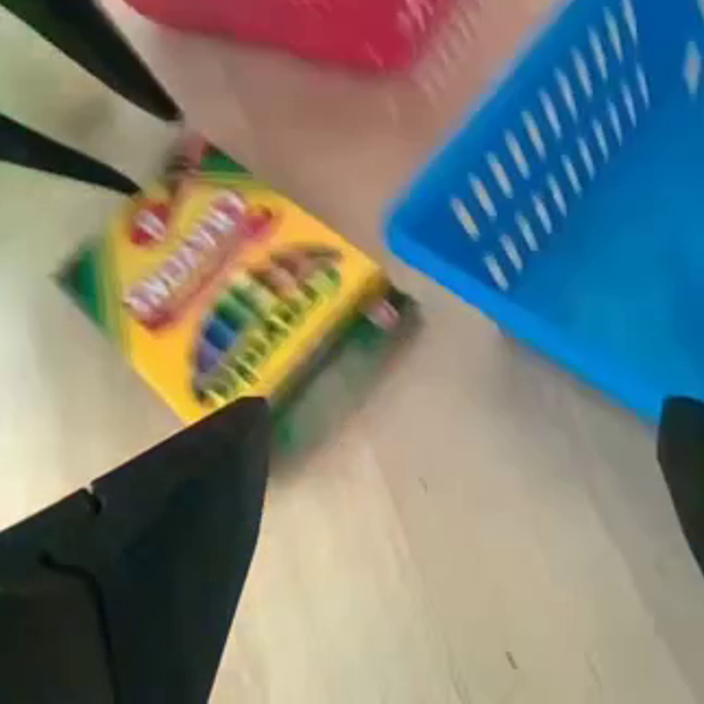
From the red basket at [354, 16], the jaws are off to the right as seen in the photo.
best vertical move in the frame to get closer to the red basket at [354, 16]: up
